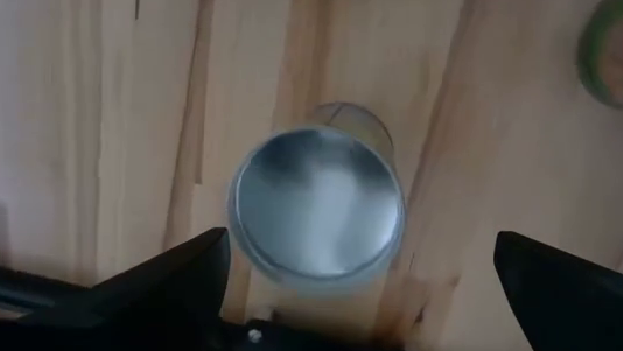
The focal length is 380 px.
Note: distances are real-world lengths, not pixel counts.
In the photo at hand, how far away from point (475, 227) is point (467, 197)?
2.1 centimetres

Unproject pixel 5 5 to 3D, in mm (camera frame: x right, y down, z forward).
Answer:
(-188, -105, 247)

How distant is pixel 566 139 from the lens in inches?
8.25

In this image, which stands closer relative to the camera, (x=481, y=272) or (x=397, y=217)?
(x=397, y=217)

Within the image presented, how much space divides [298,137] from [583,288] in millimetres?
96

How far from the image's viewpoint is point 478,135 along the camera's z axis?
0.218 metres

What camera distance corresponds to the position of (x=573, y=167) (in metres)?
0.213

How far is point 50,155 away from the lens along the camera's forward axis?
0.269 meters

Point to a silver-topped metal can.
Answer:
(316, 205)

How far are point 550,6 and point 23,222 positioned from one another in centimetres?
37.1

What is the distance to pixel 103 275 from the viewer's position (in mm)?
287

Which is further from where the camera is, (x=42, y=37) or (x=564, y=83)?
(x=42, y=37)

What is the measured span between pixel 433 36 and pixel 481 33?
2.6 cm

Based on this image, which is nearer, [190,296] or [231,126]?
[190,296]

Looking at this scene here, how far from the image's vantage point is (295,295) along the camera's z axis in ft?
0.867

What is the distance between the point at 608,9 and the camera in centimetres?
17.7

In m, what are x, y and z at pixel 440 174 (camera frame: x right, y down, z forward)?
(0.079, -0.001, 0.227)

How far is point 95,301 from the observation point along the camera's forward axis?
0.214 feet
